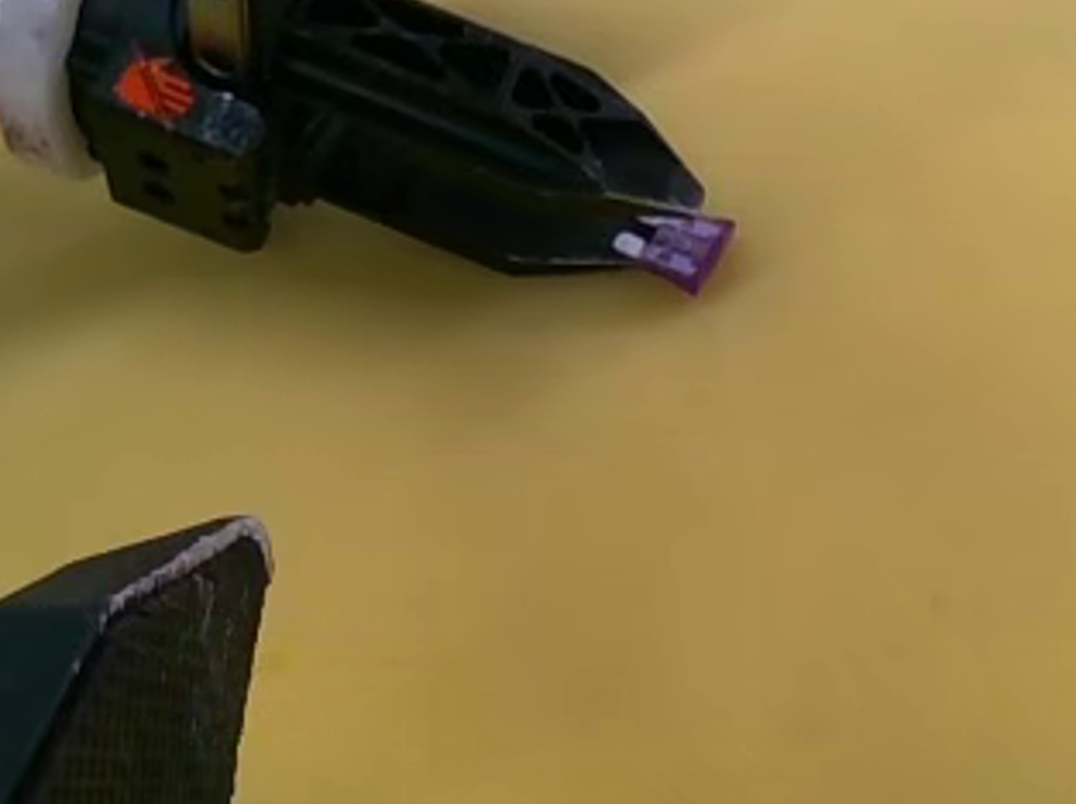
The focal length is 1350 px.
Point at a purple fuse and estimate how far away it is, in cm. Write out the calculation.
Pixel: (675, 245)
Endpoints: (642, 221), (717, 262)
Apparent size = √((717 − 642)² + (262 − 221)²) = 85 px
True size ≈ 1.6 cm
Depth = focal length × true size ÷ apparent size = 1350 × 1.6 ÷ 85 = 25.4 cm
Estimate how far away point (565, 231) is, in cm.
24.2
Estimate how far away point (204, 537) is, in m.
0.09
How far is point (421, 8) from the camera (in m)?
0.23
